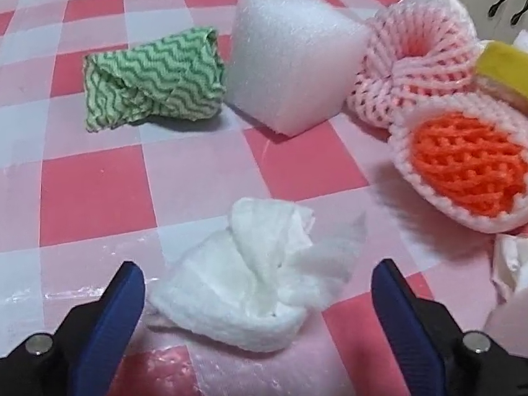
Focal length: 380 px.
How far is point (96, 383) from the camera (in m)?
0.07
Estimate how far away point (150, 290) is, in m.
0.15
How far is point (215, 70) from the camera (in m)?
0.19
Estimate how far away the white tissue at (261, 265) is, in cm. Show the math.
True span ~ 4.0 cm
Endpoints: (225, 228), (307, 312)
Apparent span = sqrt((307 - 225)**2 + (312 - 228)**2) = 117 px
Depth = focal length * true span / apparent span = 380 * 4.0 / 117 = 13.0 cm
